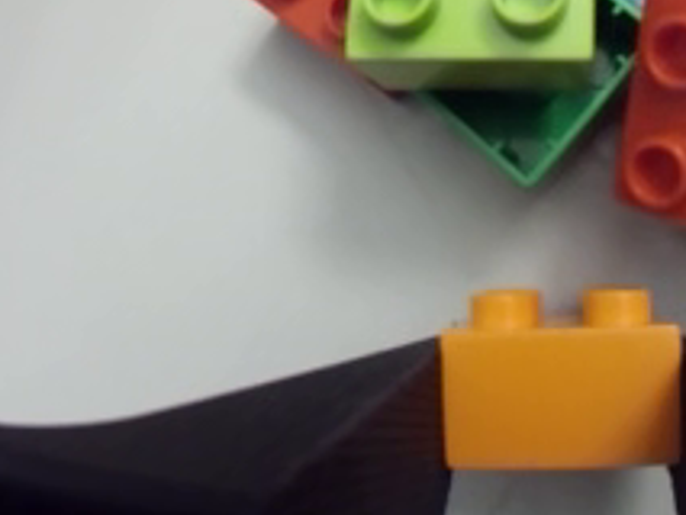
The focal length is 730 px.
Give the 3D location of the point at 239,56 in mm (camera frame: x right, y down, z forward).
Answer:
(-22, -39, 143)

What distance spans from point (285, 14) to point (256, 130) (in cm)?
2.8

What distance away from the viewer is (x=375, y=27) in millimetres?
89

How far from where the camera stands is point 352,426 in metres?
0.07

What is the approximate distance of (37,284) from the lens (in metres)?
0.16

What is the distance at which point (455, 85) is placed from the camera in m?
0.10

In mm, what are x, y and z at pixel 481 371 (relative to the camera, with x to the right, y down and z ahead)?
(18, 15, 94)

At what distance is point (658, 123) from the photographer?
8.5 cm

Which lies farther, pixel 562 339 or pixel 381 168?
pixel 381 168

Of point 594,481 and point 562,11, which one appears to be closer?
point 562,11

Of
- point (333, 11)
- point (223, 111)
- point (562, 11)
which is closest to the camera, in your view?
point (562, 11)

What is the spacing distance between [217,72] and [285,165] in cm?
2.5

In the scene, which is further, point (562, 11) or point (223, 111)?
point (223, 111)

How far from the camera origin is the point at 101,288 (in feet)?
0.51

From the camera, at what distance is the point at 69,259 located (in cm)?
15.8

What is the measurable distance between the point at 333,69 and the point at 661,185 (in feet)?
0.23

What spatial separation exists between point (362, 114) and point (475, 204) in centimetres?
2.7

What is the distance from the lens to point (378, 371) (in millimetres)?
84

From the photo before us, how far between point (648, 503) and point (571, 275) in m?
0.04

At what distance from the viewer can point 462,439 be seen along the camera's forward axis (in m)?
0.10

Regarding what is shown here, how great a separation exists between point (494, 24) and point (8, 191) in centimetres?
13.0

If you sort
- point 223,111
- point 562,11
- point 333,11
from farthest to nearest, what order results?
point 223,111 → point 333,11 → point 562,11

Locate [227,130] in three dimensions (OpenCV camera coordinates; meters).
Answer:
(-0.024, -0.024, 0.144)
